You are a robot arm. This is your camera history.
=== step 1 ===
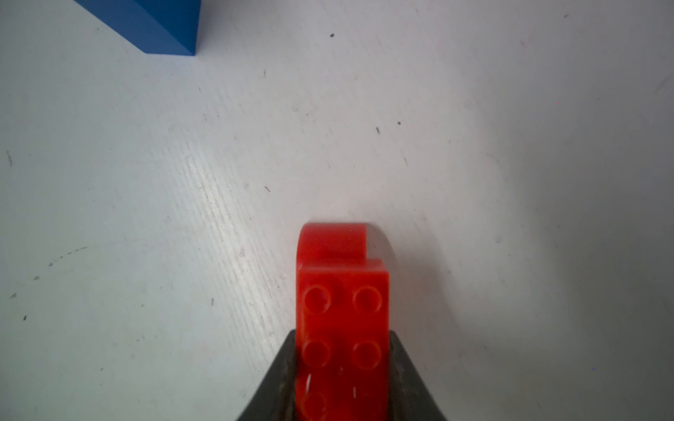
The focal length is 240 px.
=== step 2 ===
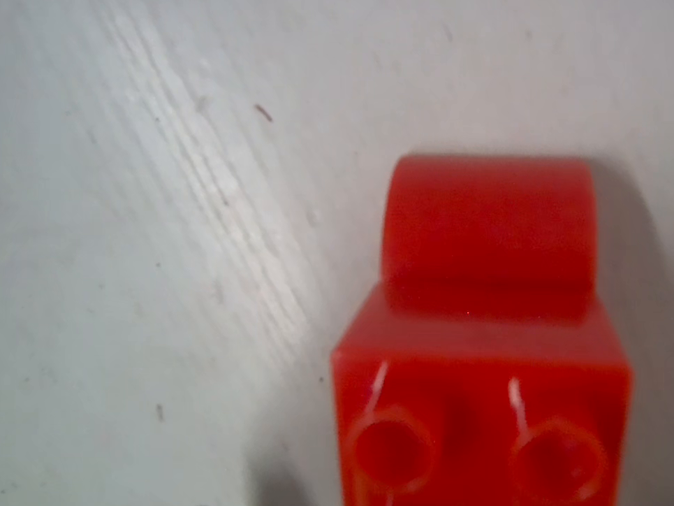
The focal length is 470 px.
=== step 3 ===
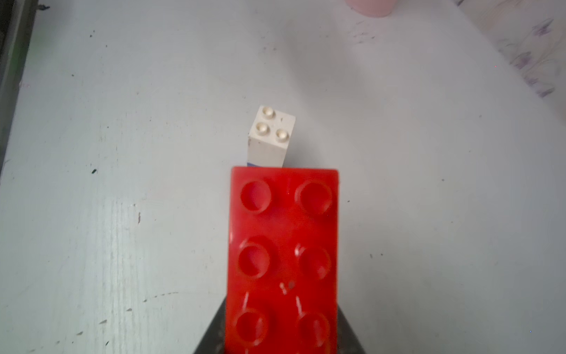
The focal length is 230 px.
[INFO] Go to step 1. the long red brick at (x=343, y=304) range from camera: 7.8 centimeters
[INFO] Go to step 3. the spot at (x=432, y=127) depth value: 32.1 centimeters
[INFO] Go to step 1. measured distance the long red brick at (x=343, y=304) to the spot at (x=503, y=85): 12.8 centimeters
